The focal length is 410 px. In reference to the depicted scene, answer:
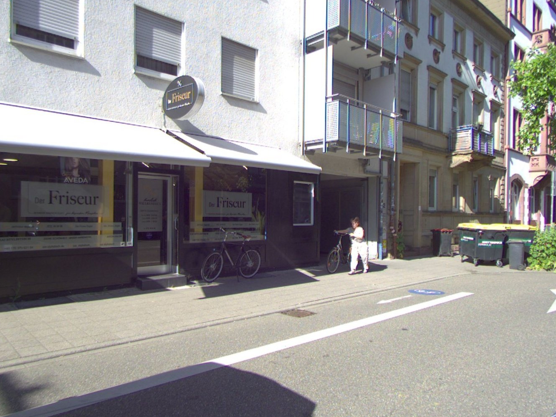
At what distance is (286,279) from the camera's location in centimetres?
982

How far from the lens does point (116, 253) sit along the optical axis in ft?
25.4

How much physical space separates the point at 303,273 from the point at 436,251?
857 cm

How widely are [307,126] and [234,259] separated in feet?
13.6

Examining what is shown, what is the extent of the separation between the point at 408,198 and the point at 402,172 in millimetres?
1012

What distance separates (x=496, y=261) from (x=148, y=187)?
12358 mm

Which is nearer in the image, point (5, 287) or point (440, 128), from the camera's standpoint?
point (5, 287)

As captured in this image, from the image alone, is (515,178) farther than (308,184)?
Yes

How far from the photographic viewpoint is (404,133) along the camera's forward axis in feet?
43.1

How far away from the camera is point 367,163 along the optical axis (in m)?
13.8

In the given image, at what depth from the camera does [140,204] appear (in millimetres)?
8547

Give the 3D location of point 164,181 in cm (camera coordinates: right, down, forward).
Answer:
(-262, -61, 930)

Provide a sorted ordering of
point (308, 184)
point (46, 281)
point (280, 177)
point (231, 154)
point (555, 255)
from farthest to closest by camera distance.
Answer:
point (555, 255)
point (308, 184)
point (280, 177)
point (231, 154)
point (46, 281)

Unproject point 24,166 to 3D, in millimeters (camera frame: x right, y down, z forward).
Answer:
(-8865, -1430, 13581)

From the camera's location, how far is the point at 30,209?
262 inches

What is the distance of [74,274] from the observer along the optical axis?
23.3ft

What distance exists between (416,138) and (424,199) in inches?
90.7

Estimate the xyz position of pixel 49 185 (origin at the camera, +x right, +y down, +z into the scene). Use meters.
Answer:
(-3.99, -0.40, 6.85)

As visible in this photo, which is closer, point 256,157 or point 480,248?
point 256,157

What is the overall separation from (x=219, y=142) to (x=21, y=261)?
4.42 metres

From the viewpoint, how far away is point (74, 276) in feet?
23.3

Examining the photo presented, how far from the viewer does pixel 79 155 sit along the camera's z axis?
5.48 metres

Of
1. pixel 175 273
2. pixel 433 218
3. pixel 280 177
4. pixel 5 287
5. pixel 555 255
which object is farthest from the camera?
pixel 433 218
